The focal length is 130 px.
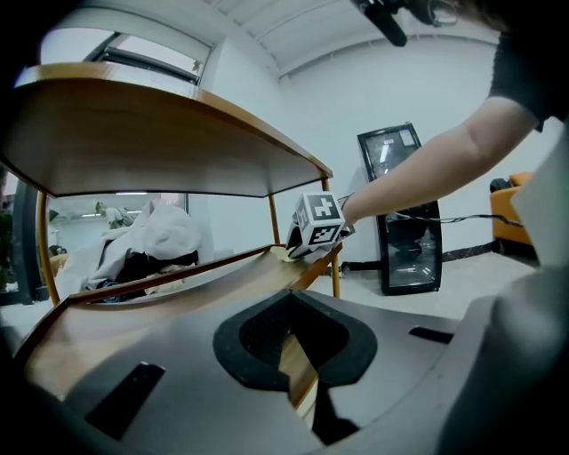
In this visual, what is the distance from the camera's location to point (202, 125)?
0.105 meters

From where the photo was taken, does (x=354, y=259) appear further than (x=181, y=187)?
Yes

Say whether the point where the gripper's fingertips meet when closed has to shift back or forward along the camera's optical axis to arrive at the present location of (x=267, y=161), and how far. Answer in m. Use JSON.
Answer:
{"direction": "forward", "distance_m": 0.114}

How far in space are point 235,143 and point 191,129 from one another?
5.9 cm

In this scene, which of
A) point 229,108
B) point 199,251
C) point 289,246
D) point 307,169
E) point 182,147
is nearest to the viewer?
point 229,108

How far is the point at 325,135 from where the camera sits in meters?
1.164

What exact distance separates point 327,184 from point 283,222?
78.3 cm

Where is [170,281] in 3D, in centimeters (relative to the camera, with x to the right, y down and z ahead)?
(-27.7, 13.4, 24.7)

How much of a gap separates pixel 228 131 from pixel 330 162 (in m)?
1.261

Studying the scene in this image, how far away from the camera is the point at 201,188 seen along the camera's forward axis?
303 millimetres

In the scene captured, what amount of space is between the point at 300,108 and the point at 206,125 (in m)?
1.671

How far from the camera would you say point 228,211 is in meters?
0.592

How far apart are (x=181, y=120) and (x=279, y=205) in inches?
41.82

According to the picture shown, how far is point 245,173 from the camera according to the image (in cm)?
27.0

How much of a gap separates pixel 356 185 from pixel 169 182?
4.139ft

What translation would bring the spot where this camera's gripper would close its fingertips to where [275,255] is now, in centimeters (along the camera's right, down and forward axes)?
(-4.6, 4.7, 32.8)

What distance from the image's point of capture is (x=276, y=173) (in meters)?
0.298

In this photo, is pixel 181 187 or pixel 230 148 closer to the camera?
pixel 230 148

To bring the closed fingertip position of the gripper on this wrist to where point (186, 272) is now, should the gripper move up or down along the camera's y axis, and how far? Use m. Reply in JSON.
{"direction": "down", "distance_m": 0.066}

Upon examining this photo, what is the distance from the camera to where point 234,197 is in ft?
2.056

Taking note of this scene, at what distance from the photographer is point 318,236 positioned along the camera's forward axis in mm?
235

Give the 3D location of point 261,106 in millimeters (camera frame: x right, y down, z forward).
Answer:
(-207, -994, 894)

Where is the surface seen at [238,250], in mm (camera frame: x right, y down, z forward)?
(-228, 119, 615)

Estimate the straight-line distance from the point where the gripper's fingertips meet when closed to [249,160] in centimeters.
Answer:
20.5

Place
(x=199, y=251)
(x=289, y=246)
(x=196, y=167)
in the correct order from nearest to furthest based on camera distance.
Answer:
(x=196, y=167)
(x=289, y=246)
(x=199, y=251)

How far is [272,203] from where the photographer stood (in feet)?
1.755

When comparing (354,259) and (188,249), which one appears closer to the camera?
(188,249)
